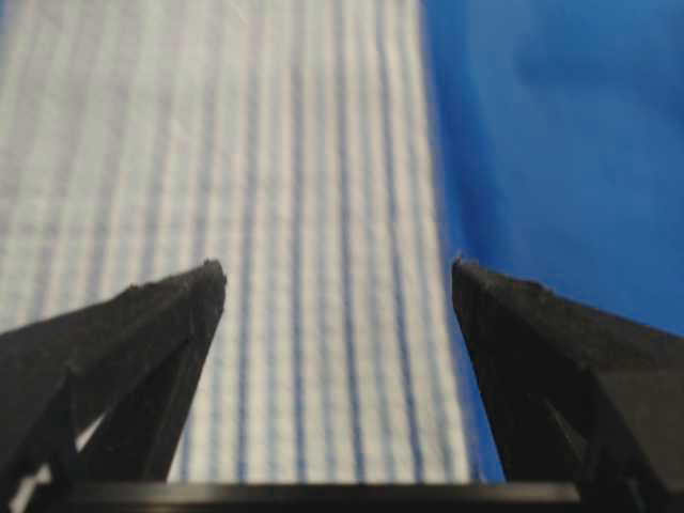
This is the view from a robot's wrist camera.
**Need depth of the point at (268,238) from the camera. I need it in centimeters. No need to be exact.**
Roughly 35 centimeters from the viewpoint.

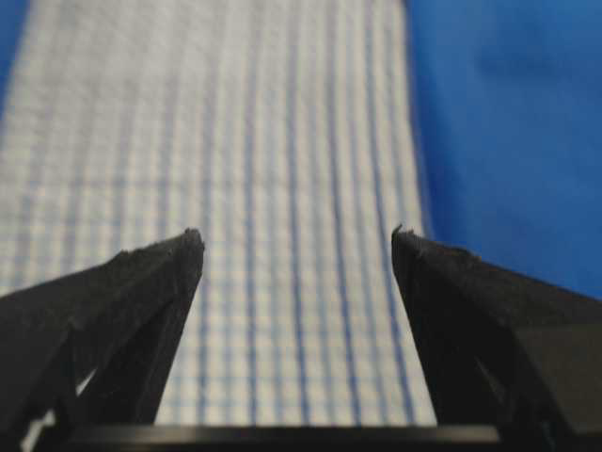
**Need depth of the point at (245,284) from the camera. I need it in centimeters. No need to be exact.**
Roughly 33 centimeters from the viewpoint.

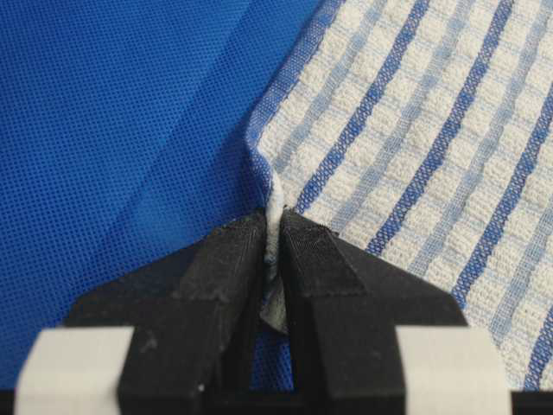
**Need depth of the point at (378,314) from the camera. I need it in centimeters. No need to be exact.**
Roughly 8 centimeters from the viewpoint.

